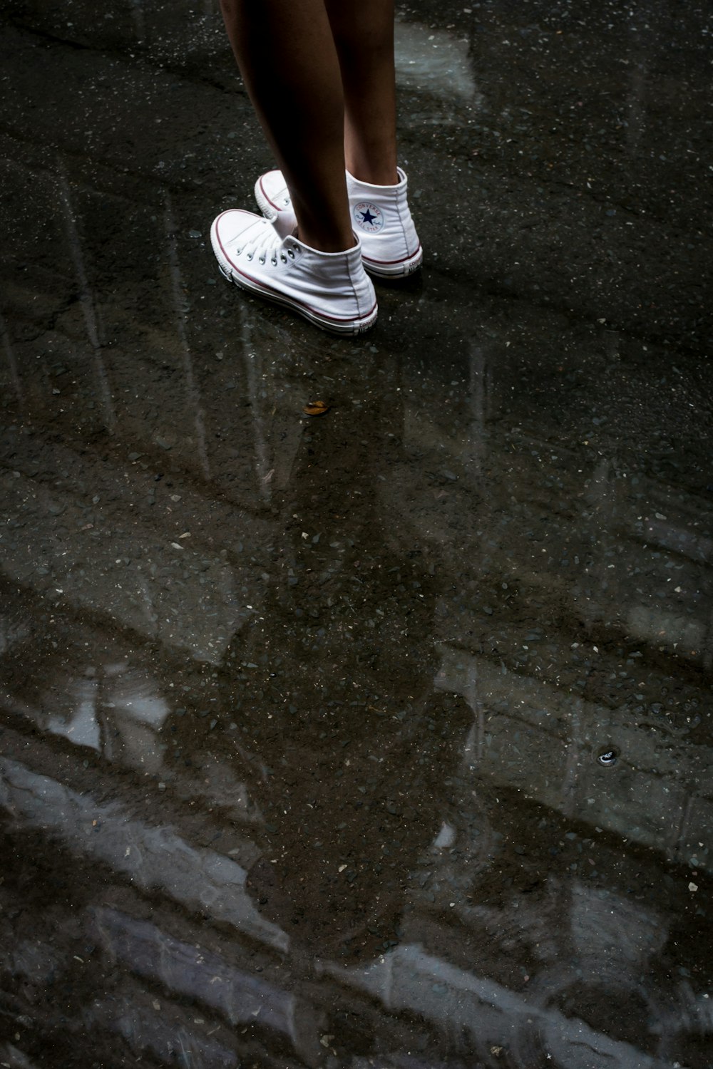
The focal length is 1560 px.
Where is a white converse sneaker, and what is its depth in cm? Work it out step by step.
Position in the image: (294, 273)
Opposite edges: (211, 228), (375, 316)
Size in the image = √((375 - 211)² + (316 - 228)²) = 186 px
Actual size ≈ 25.2 cm
Depth = focal length · actual size / size in the image = 1560 · 25.2 / 186 = 211.4 cm
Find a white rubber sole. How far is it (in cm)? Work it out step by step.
Position in the image: (290, 301)
Opposite edges: (215, 256), (364, 331)
Size in the image = √((364 - 215)² + (331 - 256)²) = 167 px
Actual size ≈ 22.8 cm
Depth = focal length · actual size / size in the image = 1560 · 22.8 / 167 = 213.0 cm
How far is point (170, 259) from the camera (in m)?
2.240
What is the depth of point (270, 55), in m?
1.810
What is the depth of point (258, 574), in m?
1.843
